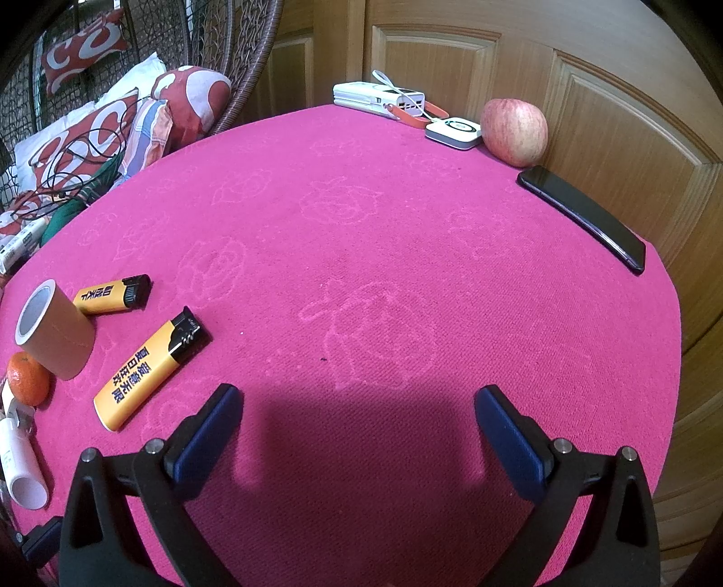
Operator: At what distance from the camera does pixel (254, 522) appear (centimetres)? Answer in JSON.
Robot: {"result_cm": 7.8}
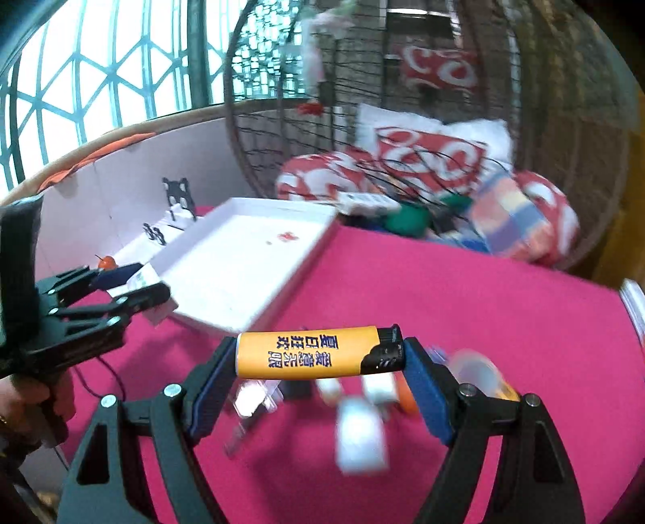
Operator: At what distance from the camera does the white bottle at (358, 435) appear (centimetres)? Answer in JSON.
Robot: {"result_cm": 15.3}
